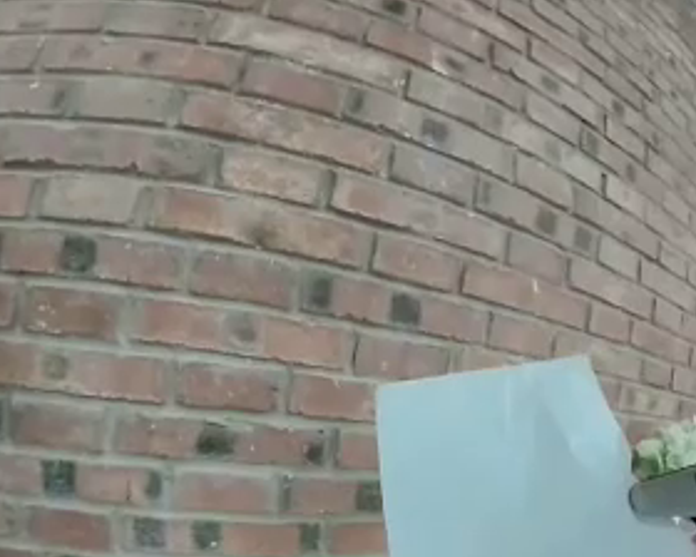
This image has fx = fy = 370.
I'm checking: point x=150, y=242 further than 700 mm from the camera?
nope
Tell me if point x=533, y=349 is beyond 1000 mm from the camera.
nope
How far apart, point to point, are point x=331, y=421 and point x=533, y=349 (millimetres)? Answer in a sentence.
Between point x=331, y=421 and point x=533, y=349, the distance is 308 mm.
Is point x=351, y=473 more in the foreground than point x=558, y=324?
yep
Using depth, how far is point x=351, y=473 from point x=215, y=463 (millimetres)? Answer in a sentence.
Between point x=351, y=473 and point x=215, y=463, the distance is 160 mm.
